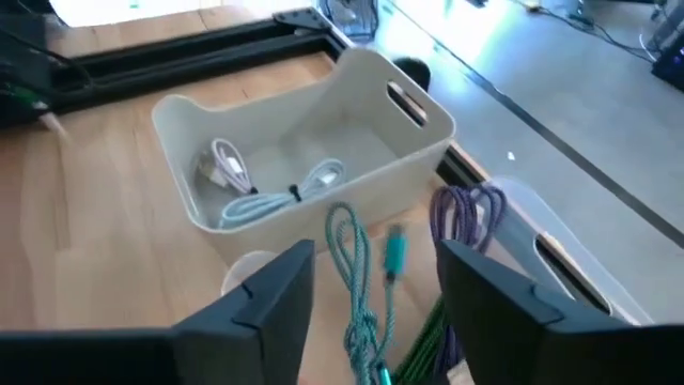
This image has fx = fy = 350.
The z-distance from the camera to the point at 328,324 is 24.0 cm.
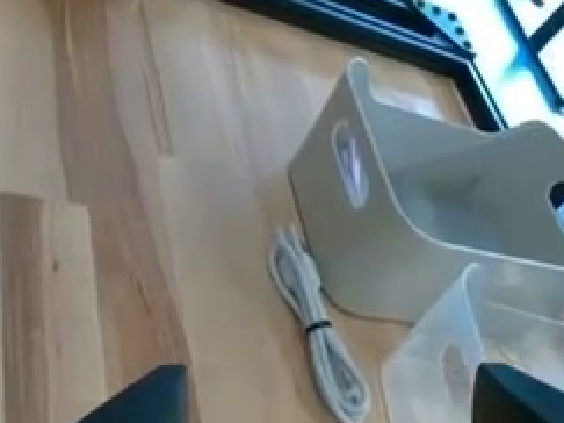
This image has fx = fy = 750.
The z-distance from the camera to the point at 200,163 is 45.0 cm.
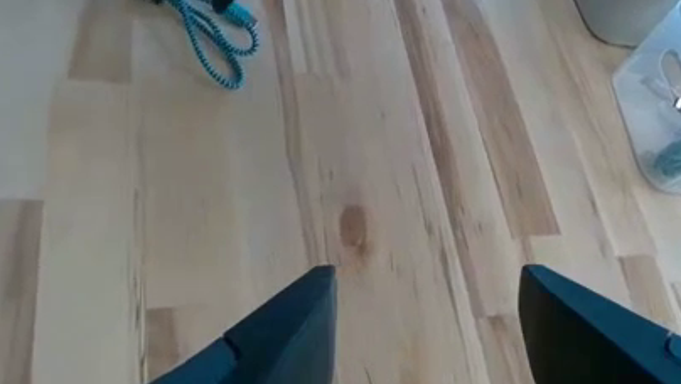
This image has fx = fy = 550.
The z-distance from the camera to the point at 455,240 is 33.5 cm.
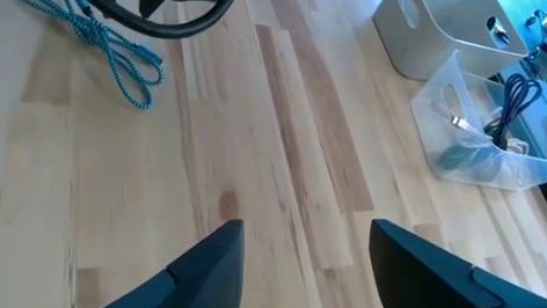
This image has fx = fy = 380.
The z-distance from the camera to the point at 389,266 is 8.9 cm.
